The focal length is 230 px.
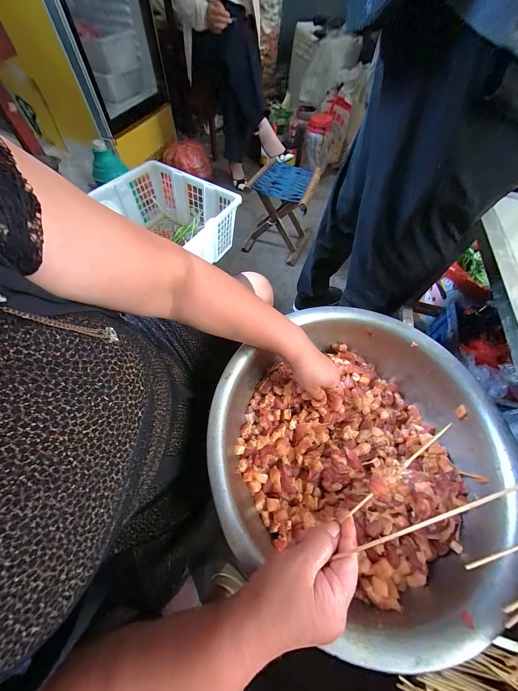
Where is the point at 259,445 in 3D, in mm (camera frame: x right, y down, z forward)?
(1, 175, 409)

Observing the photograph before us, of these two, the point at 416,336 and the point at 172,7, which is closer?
the point at 416,336

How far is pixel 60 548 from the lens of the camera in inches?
6.41

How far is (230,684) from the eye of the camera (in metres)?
0.178

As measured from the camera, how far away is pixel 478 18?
0.246m

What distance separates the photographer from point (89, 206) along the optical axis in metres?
0.191

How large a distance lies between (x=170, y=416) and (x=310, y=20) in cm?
198.6

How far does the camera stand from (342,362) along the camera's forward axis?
483 millimetres

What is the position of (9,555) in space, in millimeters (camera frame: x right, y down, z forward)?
(-152, 128, 143)

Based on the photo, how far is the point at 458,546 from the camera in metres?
0.327

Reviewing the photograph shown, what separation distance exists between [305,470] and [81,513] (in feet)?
1.067

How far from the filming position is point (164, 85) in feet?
4.180

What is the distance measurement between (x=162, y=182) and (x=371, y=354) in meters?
0.835

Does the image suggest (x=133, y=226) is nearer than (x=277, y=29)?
Yes

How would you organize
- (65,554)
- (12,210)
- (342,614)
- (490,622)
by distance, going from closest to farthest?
(12,210)
(65,554)
(342,614)
(490,622)

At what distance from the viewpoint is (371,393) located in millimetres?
462

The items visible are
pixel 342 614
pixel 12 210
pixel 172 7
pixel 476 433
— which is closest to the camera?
pixel 12 210

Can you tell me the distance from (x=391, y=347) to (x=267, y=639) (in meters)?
0.444

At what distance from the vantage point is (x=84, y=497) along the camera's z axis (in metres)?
0.175

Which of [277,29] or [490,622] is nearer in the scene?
[490,622]

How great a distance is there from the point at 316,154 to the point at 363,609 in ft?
6.101

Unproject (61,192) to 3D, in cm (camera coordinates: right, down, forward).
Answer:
(-14.8, -11.4, 17.5)

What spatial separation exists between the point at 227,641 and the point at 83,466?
0.178m
